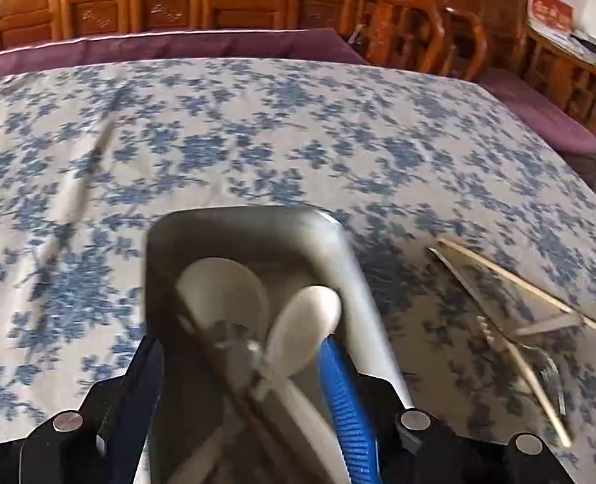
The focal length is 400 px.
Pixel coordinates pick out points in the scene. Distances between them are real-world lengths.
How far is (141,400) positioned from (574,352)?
0.350m

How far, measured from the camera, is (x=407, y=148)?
45.8cm

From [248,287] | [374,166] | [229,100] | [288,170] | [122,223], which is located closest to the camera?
[248,287]

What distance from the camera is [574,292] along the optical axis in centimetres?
33.4

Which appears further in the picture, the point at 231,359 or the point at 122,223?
the point at 122,223

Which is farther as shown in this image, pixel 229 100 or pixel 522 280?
pixel 229 100

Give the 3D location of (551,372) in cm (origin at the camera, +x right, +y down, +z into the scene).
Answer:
(20.8, 10.2, 26.2)

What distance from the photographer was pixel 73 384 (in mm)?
197

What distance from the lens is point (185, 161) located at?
36.8cm

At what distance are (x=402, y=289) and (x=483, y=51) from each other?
2.448ft

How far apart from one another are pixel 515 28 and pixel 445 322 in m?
1.611

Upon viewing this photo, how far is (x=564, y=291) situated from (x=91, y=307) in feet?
1.363

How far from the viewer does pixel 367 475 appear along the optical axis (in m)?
0.071

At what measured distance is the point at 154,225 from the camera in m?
0.225

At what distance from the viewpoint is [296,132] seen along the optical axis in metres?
0.439

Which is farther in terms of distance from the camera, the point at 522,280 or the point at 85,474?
the point at 522,280

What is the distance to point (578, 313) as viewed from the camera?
30.8 cm

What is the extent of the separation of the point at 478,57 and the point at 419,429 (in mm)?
934

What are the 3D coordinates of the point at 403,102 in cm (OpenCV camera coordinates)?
(16.4, -21.1, 56.9)

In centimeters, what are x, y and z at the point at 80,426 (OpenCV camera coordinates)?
(-4.3, 3.8, 6.6)

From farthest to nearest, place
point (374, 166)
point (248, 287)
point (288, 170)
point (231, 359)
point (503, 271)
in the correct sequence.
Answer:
point (374, 166) → point (288, 170) → point (503, 271) → point (248, 287) → point (231, 359)

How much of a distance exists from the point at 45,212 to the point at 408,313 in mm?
306

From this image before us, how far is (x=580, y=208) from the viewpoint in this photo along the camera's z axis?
461 mm
